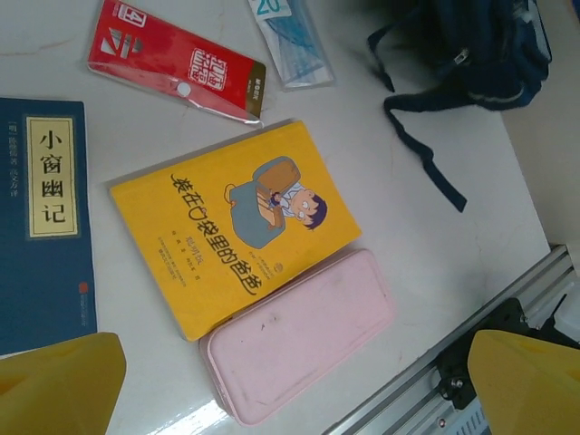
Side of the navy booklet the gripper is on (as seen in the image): right
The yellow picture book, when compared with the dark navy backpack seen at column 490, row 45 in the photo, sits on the left.
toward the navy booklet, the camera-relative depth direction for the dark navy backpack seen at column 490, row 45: closer
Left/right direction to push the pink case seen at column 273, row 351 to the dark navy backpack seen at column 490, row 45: right.
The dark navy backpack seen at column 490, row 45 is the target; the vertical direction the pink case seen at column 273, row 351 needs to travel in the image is up.
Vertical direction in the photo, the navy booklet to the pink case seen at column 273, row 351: down.
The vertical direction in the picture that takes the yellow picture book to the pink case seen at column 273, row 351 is down.
